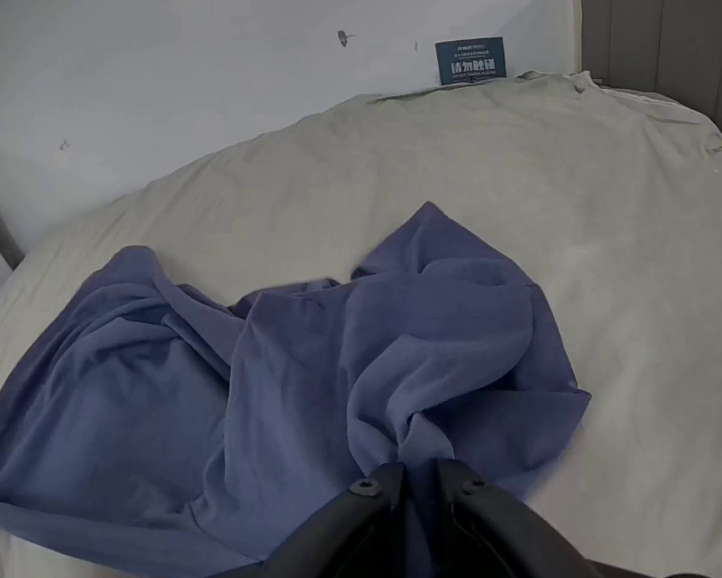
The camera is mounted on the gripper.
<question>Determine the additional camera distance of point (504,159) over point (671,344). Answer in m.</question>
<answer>0.202 meters.</answer>
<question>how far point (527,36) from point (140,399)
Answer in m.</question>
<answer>1.051 meters.</answer>
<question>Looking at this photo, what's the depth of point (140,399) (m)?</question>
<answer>0.252 meters.</answer>
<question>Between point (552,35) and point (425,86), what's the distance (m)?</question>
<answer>0.379 meters.</answer>
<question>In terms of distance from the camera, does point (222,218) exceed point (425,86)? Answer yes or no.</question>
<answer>No.</answer>
